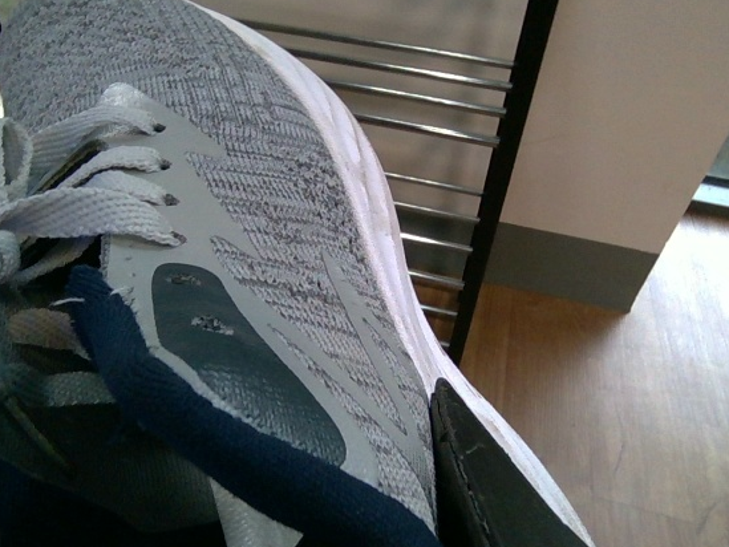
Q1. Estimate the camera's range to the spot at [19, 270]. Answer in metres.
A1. 0.086 metres

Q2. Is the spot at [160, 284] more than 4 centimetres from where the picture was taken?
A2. yep

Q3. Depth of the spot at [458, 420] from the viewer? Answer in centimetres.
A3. 8.1 centimetres

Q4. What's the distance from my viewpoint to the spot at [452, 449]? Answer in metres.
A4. 0.075 metres

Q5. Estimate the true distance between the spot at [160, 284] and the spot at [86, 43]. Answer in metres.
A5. 0.106 metres

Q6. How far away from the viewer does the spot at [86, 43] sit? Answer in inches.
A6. 5.7 inches

